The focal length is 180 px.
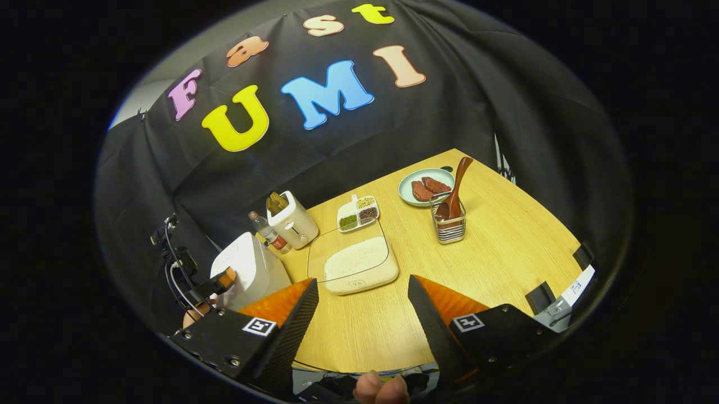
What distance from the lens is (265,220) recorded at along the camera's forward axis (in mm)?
570

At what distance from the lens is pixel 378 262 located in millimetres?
426

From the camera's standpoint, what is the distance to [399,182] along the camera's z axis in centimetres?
69.0

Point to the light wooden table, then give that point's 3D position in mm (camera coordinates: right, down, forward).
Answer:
(505, 247), at (340, 109, 307)

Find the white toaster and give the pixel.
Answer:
[295,222]

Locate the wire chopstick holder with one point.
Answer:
(449, 226)

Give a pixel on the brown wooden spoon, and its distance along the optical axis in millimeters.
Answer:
(455, 188), 369 millimeters

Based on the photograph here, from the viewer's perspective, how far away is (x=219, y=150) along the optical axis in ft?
1.962

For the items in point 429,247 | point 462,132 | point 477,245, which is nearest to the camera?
point 477,245

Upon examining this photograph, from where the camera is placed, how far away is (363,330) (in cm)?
30.6

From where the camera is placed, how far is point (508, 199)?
390 mm

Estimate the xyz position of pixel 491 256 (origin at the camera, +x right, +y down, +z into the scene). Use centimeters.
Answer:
(29.7, 13.0, 31.4)

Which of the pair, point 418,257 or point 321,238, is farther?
point 321,238

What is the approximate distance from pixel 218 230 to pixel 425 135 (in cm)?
128.3

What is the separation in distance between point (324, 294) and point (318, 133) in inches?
27.19

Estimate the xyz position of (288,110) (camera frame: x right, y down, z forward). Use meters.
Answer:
(-0.302, -0.458, 0.613)

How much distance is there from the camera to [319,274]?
0.498 m

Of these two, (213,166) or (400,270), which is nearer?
(400,270)

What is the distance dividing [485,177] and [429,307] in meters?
0.579

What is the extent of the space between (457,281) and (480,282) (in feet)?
0.178

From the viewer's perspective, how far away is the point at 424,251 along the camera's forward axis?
16.50 inches
